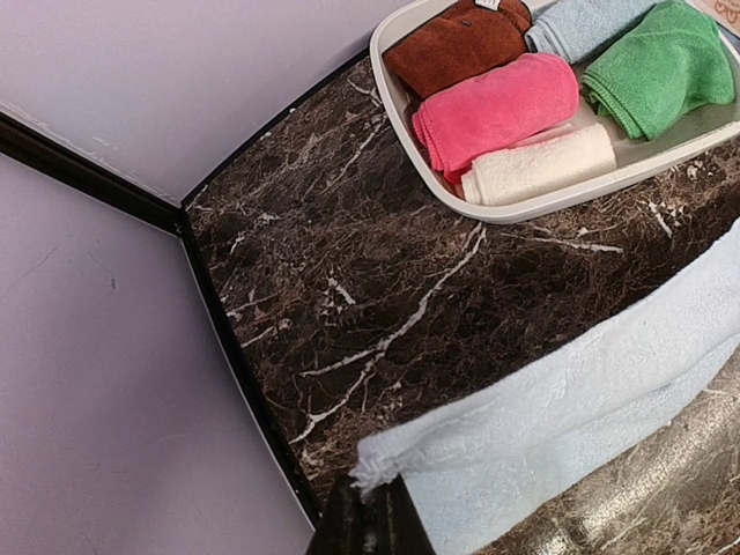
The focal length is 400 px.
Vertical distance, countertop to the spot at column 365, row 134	0 cm
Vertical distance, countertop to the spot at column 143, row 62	18 cm
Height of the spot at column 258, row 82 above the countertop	5 cm
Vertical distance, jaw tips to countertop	25 cm
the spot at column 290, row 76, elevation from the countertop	2 cm
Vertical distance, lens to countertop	35 cm
